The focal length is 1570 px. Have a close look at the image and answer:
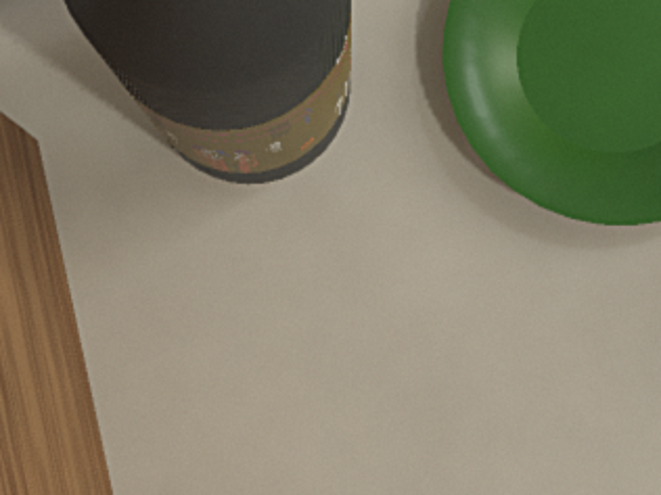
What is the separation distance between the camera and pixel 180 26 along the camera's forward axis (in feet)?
1.40

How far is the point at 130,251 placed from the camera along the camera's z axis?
0.68 meters

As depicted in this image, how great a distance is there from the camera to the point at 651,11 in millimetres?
683

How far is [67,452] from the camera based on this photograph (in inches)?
23.29

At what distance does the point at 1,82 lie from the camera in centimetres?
68.8

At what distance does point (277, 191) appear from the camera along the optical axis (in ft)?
2.24

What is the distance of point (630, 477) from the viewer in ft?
2.20

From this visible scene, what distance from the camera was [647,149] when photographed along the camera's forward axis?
677mm

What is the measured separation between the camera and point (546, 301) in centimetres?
67.7
